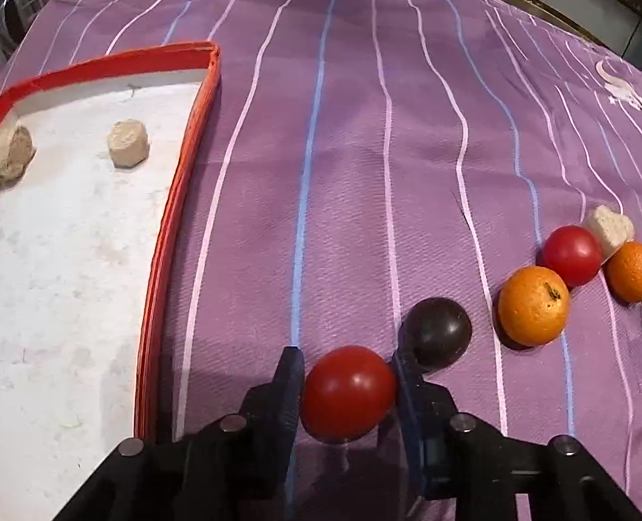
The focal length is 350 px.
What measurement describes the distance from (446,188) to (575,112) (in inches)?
7.43

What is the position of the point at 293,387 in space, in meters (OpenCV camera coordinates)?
(-0.009, 0.038, 0.099)

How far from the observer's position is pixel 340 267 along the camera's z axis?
0.144m

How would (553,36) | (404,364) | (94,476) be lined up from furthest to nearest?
1. (553,36)
2. (404,364)
3. (94,476)

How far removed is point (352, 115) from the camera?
0.593ft

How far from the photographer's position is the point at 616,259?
0.141 meters

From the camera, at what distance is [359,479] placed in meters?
0.107

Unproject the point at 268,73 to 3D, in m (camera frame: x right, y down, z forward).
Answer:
(-0.036, -0.122, 0.201)

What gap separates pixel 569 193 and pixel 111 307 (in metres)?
0.259

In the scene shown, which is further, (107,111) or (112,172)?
(107,111)

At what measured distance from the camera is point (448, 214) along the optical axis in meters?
0.161

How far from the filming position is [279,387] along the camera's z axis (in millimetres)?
94

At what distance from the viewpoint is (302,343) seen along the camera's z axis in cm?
12.9

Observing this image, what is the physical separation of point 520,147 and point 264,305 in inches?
7.21

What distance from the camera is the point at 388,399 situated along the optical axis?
10.4 cm

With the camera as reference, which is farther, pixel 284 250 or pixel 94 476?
pixel 284 250

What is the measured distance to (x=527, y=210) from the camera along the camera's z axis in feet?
0.547

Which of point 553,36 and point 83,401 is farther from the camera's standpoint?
point 553,36

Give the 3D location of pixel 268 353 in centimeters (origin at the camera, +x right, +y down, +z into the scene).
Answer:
(-2.0, 3.5, 12.6)

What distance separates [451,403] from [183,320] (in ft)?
0.340

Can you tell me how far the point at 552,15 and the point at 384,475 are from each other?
923mm

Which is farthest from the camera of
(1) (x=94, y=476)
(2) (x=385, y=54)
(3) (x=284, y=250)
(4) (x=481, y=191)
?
(2) (x=385, y=54)

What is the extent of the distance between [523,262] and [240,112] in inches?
6.96
